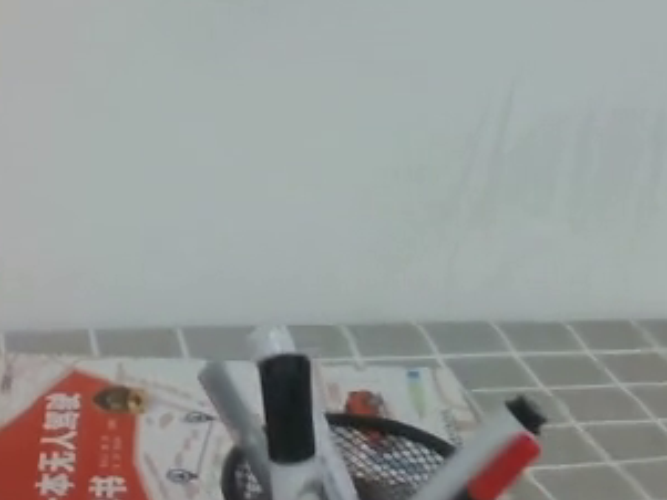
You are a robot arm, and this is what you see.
How far into the scene is the spot at <468, 299>, counting from the camera?
A. 170 centimetres
B. 117 centimetres
C. 81 centimetres
D. 56 centimetres

C

What distance separates the spot at <661, 262> from the camera?
A. 156 centimetres
B. 83 centimetres

B

How far off is the spot at <661, 262> from the spot at <209, 138>?
A. 17 centimetres
B. 30 centimetres
C. 10 centimetres

B

What's the depth of the spot at <213, 211> in this frame?
A. 26 centimetres
B. 126 centimetres
C. 43 centimetres
D. 74 centimetres

D

Now find how far the spot at <78, 248> is from the spot at <468, 299>.
A. 73 centimetres
B. 24 centimetres
C. 50 centimetres
D. 34 centimetres

B

